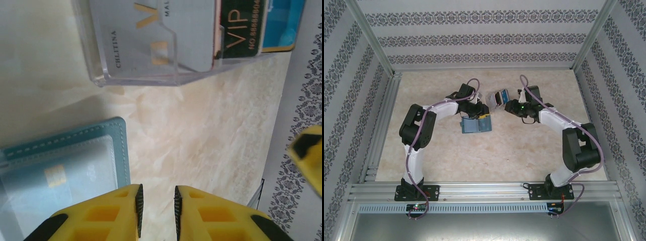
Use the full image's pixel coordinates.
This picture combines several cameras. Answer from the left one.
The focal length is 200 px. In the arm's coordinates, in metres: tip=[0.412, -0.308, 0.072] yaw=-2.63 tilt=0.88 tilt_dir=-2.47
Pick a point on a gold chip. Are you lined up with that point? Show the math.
Gold chip: at (56, 176)
Going straight down, the gripper lands at: (108, 165)
Offset right in the picture ≈ -0.028 m
Offset up in the picture ≈ 0.004 m
Picture right, in the arm's axes = (cos(yaw), sin(yaw)) = (cos(-2.63), sin(-2.63)) = (-0.872, -0.490)
Picture up, in the arm's axes = (-sin(yaw), cos(yaw)) = (0.490, -0.872)
Move = offset right * picture right + offset up * picture up = -0.028 * (-0.872, -0.490) + 0.004 * (0.490, -0.872) = (0.026, 0.010) m
Goal = tip + move = (0.412, -0.308) + (0.026, 0.010) = (0.438, -0.298) m
Distance to move = sqrt(0.026^2 + 0.010^2) = 0.028 m
Lined up (within 0.02 m)? 0.028 >= 0.02, so no
